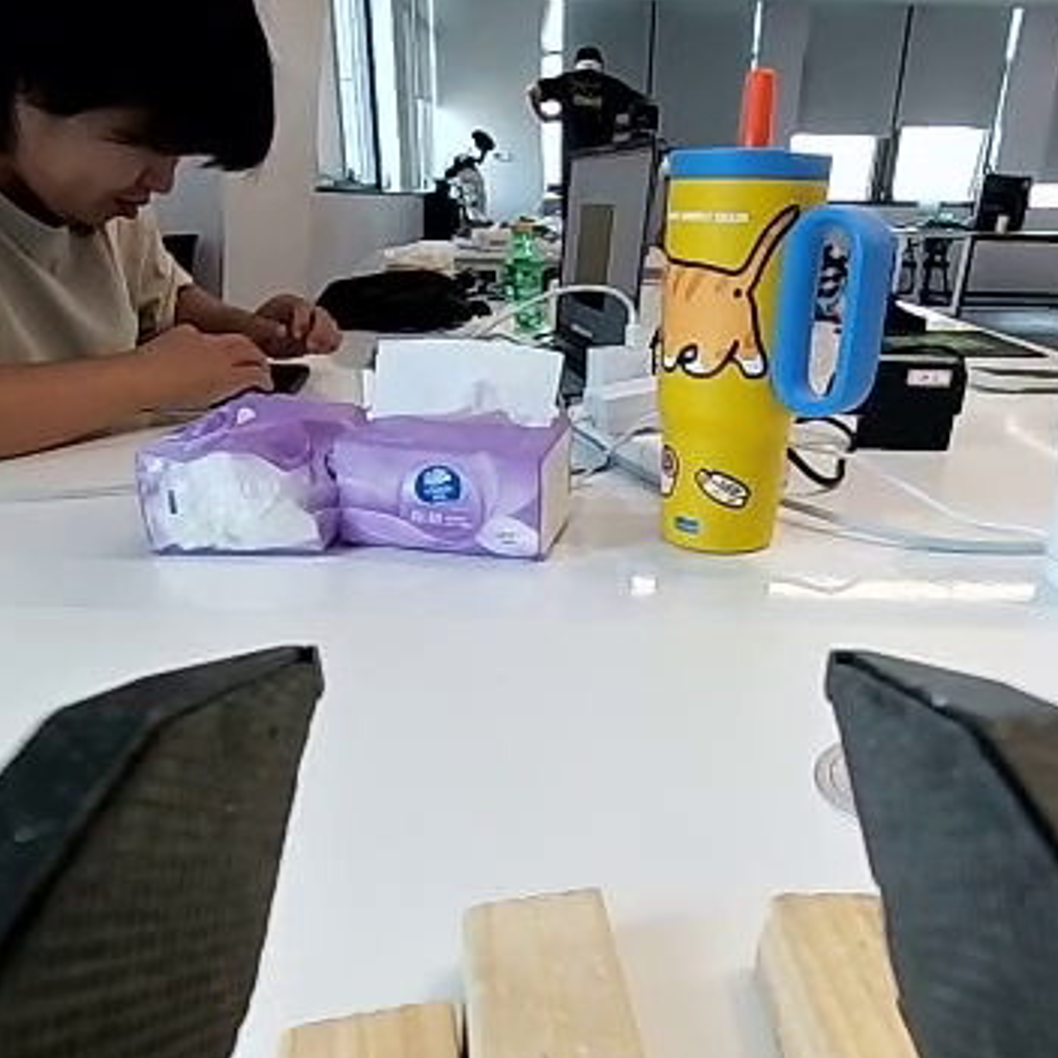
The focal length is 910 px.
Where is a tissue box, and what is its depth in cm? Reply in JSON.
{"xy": [434, 485], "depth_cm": 49.2}
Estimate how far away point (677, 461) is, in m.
0.51
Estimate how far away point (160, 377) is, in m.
0.72
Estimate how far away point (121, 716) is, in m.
0.07
